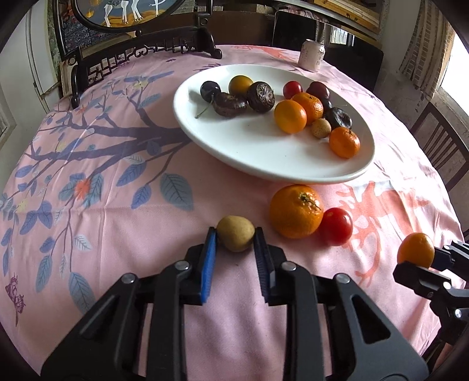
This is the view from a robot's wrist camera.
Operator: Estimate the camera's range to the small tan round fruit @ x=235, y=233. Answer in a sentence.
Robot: From the lens, the small tan round fruit @ x=235, y=233 is about 11.2 cm away.
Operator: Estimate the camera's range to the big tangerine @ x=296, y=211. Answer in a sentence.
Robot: From the lens, the big tangerine @ x=296, y=211 is about 11.3 cm away.
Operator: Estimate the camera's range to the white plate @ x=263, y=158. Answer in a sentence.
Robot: From the lens, the white plate @ x=263, y=158 is about 17.0 cm away.
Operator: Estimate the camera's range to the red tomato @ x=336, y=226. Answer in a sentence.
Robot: From the lens, the red tomato @ x=336, y=226 is about 11.5 cm away.
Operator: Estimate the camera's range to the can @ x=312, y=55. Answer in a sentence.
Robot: From the lens, the can @ x=312, y=55 is about 34.9 cm away.
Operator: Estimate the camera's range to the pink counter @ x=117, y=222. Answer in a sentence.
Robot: From the lens, the pink counter @ x=117, y=222 is about 12.6 cm away.
